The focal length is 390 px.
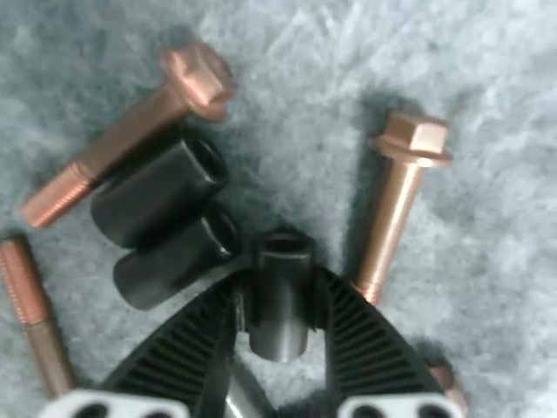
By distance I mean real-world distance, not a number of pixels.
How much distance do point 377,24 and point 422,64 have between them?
1.5cm

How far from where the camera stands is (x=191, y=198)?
0.103 metres

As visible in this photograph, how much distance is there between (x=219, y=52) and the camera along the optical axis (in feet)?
0.340

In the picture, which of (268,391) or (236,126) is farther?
(268,391)

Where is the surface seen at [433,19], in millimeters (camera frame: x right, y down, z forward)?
(36, -46, 96)

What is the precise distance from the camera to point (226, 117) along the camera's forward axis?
11.0 cm

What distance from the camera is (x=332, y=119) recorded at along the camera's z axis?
10.8cm

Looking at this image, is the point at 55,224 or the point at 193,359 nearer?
the point at 193,359

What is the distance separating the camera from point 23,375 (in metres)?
0.149

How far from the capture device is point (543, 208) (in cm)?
10.7

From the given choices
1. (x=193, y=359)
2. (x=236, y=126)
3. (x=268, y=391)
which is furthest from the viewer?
(x=268, y=391)

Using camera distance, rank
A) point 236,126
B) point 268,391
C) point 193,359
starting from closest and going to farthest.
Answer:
point 193,359
point 236,126
point 268,391

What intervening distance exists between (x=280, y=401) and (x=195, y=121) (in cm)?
10.5

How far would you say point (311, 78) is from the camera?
0.104 metres

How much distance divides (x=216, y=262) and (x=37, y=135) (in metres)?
0.066

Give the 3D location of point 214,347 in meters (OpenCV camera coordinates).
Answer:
(-0.017, 0.032, 0.093)

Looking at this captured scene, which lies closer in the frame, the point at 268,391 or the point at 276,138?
the point at 276,138

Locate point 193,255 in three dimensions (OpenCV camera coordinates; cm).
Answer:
(-2.6, 1.3, 10.8)

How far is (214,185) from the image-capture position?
0.103 metres

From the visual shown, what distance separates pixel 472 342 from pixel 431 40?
0.302ft

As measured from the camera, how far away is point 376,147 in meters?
0.103

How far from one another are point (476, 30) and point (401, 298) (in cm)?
7.7
